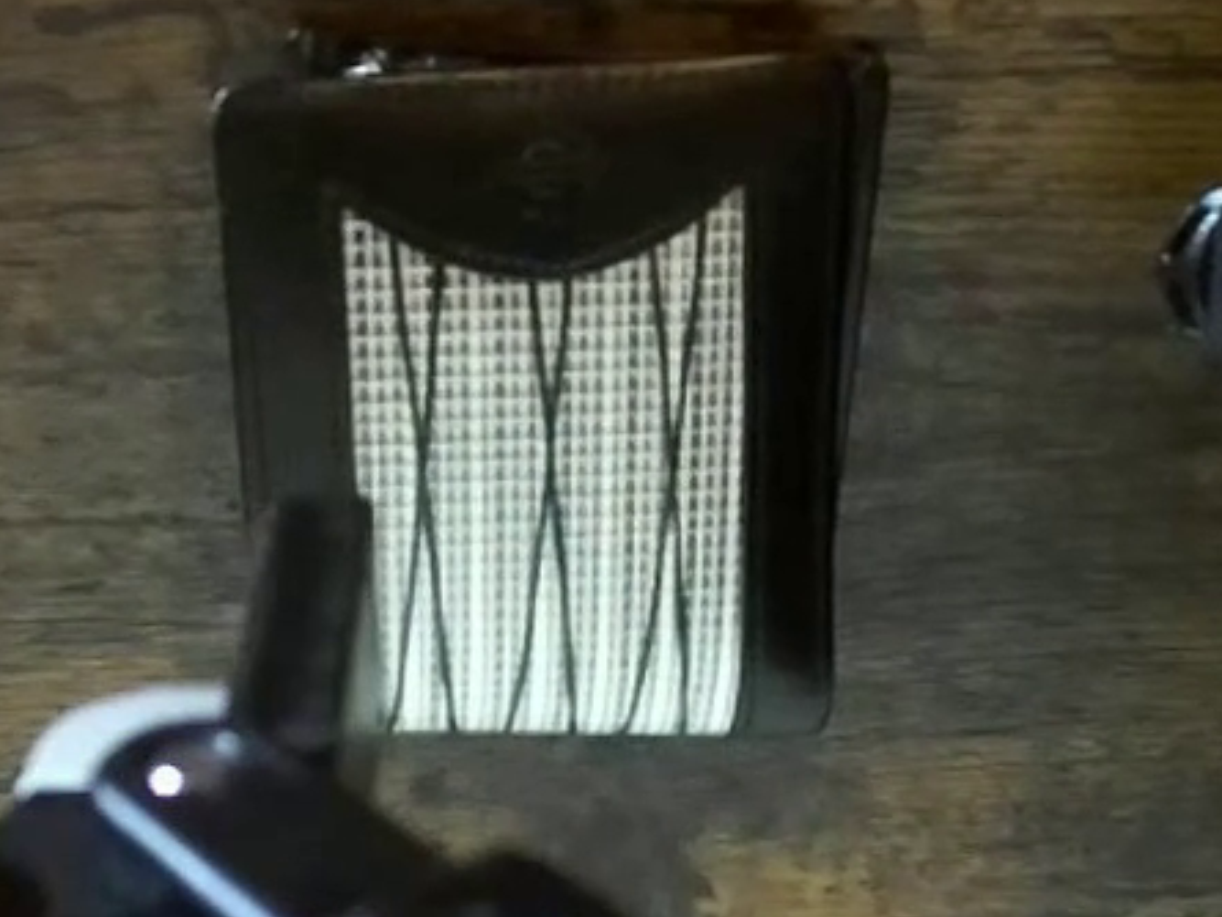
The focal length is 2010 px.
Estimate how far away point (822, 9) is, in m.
0.299
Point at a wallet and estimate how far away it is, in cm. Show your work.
Position in the image: (553, 426)
Opposite edges: (549, 17), (549, 737)
Size in pixels = 737 - 17 = 720 px
Physical size ≈ 11.3 cm
Distance from the camera = focal length × physical size / size in pixels = 2010 × 11.3 / 720 = 31.5 cm
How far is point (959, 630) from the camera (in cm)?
34.4
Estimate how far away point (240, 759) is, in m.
0.117
